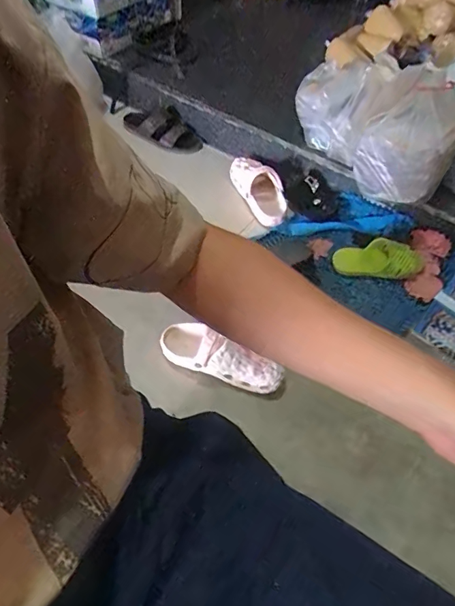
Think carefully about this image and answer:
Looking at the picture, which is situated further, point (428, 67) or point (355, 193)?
point (355, 193)

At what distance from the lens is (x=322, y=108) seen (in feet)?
3.870

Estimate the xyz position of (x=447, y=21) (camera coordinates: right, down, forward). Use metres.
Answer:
(0.689, -0.883, 1.395)

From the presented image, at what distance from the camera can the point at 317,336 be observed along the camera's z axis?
0.343m

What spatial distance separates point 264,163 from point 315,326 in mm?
1012

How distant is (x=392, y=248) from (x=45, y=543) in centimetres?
101.5

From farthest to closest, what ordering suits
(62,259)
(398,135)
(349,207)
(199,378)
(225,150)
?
(225,150)
(349,207)
(398,135)
(199,378)
(62,259)

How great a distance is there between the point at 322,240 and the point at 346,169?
200 millimetres

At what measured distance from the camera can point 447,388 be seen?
11.11 inches

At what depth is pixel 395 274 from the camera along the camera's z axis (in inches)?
44.29

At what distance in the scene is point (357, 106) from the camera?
1160 millimetres

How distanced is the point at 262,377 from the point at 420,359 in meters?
0.599

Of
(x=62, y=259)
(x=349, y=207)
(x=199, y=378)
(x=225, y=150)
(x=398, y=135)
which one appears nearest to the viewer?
(x=62, y=259)

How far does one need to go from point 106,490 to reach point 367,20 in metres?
1.888

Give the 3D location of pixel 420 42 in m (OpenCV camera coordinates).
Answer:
(0.664, -0.896, 1.530)

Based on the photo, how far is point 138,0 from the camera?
1.465 m

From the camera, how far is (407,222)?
3.826 feet

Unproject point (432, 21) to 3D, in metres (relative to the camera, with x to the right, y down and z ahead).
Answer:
(0.666, -0.917, 1.448)

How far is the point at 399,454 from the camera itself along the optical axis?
820mm

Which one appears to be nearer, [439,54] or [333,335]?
[333,335]

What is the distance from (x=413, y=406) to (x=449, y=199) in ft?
3.265

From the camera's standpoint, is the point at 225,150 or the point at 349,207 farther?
the point at 225,150

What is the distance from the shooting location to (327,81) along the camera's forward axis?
1.255m
